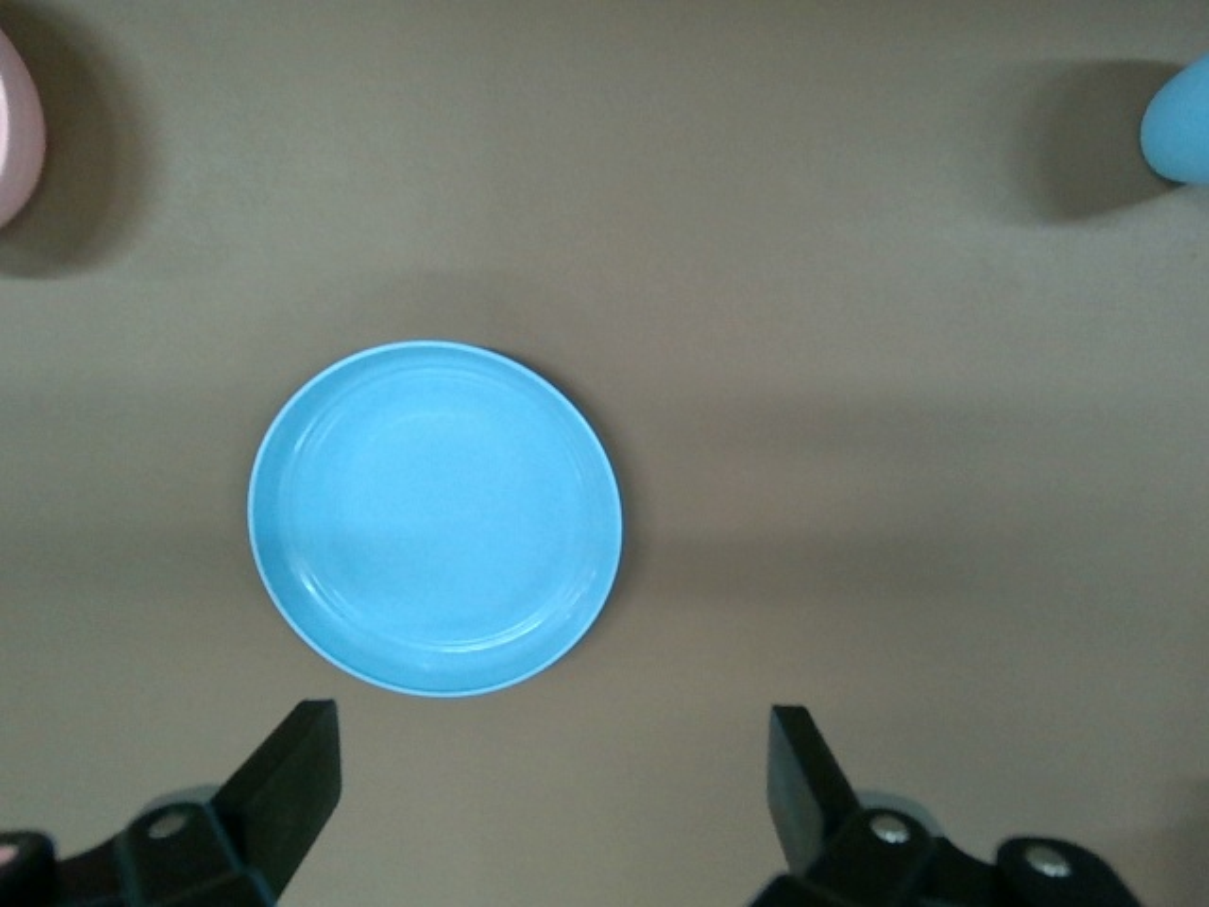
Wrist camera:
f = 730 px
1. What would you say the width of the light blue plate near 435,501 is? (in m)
0.201
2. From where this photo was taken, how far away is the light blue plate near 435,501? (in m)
0.411
